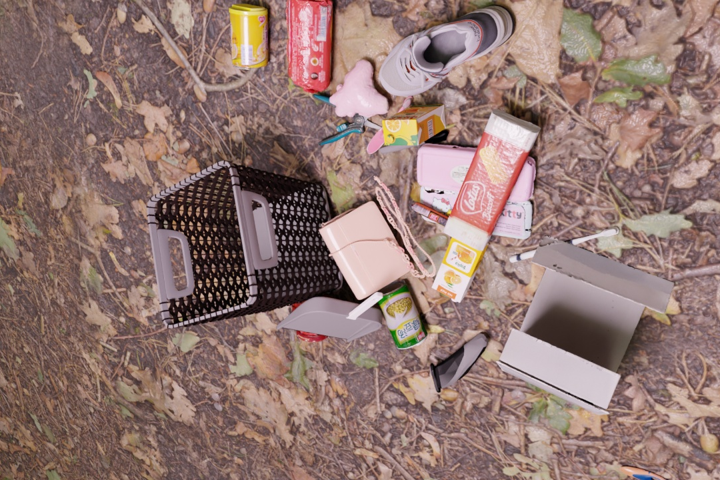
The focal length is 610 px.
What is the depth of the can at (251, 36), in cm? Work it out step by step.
Edge pixels: (248, 4), (248, 68)
True size parallel to the image plane ≈ 11.6 cm
Apparent size = 68 − 4 = 64 px
Depth = focal length × true size ÷ apparent size = 610 × 11.6 ÷ 64 = 110.6 cm
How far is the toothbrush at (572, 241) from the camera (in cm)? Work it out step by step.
Edge pixels: (509, 260), (619, 229)
True size parallel to the image plane ≈ 18.8 cm
Apparent size = √((619 − 509)² + (260 − 229)²) = 114 px
Depth = focal length × true size ÷ apparent size = 610 × 18.8 ÷ 114 = 100.6 cm
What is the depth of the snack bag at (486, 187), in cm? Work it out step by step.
Edge pixels: (518, 118), (462, 243)
True size parallel to the image plane ≈ 21.6 cm
Apparent size = √((518 − 462)² + (243 − 118)²) = 137 px
Depth = focal length × true size ÷ apparent size = 610 × 21.6 ÷ 137 = 96.2 cm
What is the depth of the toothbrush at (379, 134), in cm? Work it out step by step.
Edge pixels: (408, 97), (369, 154)
True size parallel to the image plane ≈ 12.2 cm
Apparent size = √((408 − 369)² + (154 − 97)²) = 69 px
Depth = focal length × true size ÷ apparent size = 610 × 12.2 ÷ 69 = 107.9 cm
